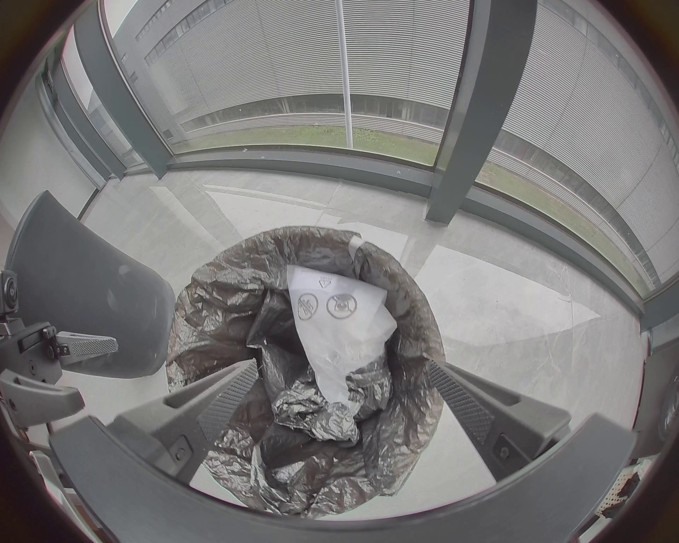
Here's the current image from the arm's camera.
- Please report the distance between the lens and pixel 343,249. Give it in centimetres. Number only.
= 14.8
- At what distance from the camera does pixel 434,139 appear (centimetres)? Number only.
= 37.1
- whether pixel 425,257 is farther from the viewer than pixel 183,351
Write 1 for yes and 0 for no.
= 1
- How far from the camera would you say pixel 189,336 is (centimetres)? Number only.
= 12.9
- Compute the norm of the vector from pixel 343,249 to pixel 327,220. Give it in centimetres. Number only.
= 33.2
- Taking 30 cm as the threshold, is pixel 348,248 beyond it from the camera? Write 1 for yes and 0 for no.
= 0
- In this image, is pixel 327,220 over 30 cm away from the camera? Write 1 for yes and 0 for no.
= 1
